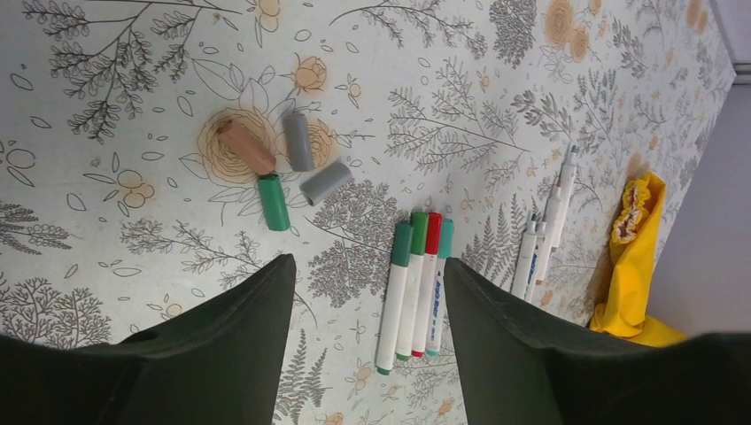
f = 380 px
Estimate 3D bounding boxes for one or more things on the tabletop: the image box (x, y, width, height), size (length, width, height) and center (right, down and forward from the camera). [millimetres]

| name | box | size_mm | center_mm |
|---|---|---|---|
| white marker | [396, 212, 32, 149] | [116, 11, 16] | [24, 57, 286] |

